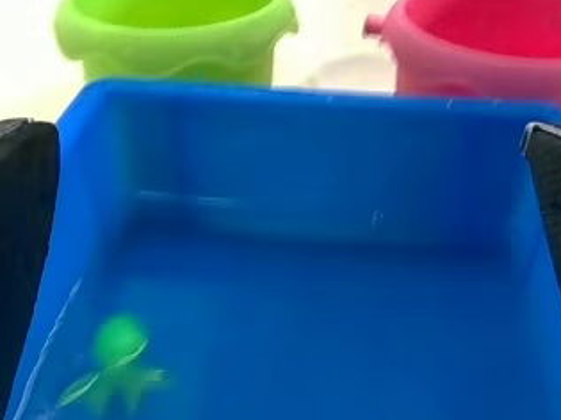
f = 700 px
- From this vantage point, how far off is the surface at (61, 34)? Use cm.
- About 31.7 centimetres from the camera.
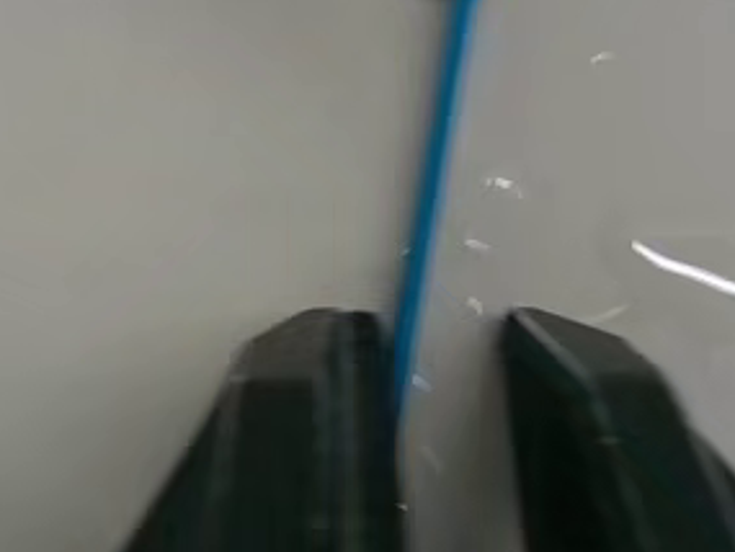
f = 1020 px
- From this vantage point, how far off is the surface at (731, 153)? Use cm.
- About 10.5 centimetres from the camera.
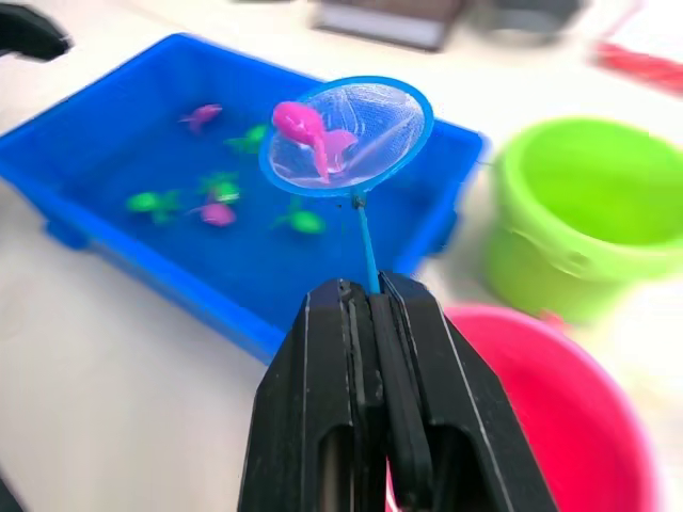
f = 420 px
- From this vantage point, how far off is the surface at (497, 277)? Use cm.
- About 27.5 centimetres from the camera.
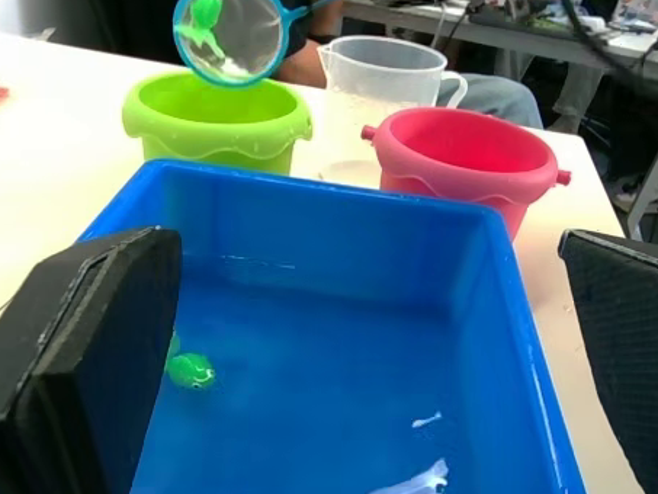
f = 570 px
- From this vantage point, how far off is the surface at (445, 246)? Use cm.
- About 32.4 centimetres from the camera.
